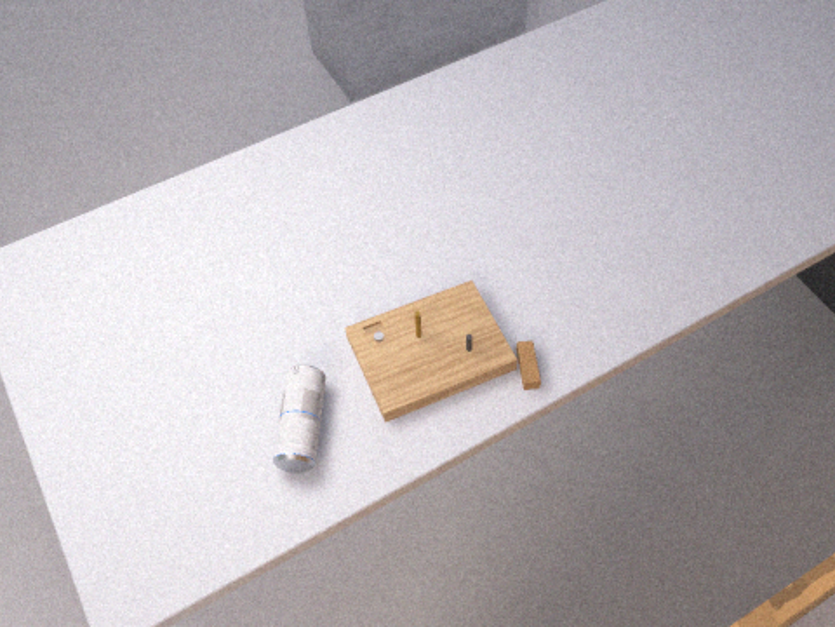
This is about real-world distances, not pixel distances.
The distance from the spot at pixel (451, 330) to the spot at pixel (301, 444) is 262 mm.
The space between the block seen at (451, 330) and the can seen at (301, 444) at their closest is 50 mm.
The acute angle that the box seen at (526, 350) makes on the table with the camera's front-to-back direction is 2 deg.
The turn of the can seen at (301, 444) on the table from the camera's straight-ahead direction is 6 deg.
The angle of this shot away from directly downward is 33 deg.
